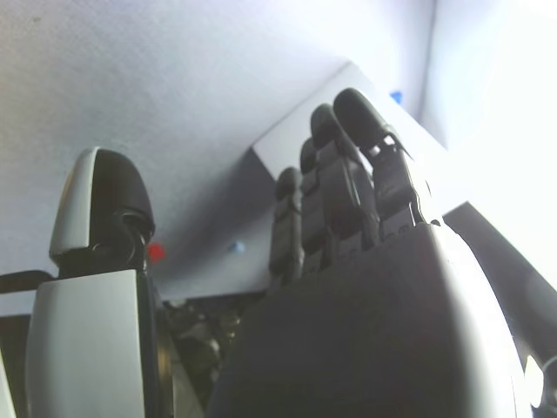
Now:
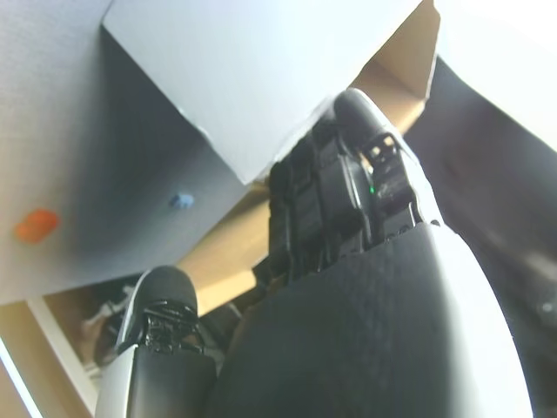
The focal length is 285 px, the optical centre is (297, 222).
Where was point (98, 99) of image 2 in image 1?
[227, 183]
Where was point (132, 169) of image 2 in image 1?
[221, 224]
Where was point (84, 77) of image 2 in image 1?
[227, 171]
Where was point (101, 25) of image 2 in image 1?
[250, 147]
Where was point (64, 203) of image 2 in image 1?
[172, 241]
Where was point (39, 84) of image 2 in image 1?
[204, 174]
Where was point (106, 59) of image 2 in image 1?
[243, 163]
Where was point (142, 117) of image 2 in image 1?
[243, 193]
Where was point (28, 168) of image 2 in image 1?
[168, 218]
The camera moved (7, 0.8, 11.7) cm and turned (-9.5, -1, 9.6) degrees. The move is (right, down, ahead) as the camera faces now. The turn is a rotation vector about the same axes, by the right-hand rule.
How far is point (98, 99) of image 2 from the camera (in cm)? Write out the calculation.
In image 1: (227, 183)
Lens distortion: small
Corrected for the turn = (227, 183) rotated by (9.5, 1, -9.6) degrees = (220, 146)
Shift in x = 220 − 98 = 122 px
Pixels from centre = 220 − 297 = -77 px
Depth = (focal length × move right − pixels from centre × move ahead) ÷ shift = (285 × 7 − (-77) × 11.7) ÷ 122 = (1995 − (-900.9)) ÷ 122 = 2895.9 ÷ 122 = 23.7 cm
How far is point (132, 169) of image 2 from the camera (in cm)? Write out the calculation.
In image 1: (221, 224)
Lens distortion: small
Corrected for the turn = (221, 224) rotated by (9.5, 1, -9.6) degrees = (223, 189)
Shift in x = 223 − 132 = 91 px
Pixels from centre = 223 − 297 = -74 px
Depth = (focal length × move right − pixels from centre × move ahead) ÷ shift = (285 × 7 − (-74) × 11.7) ÷ 91 = (1995 − (-865.8)) ÷ 91 = 2860.8 ÷ 91 = 31.4 cm
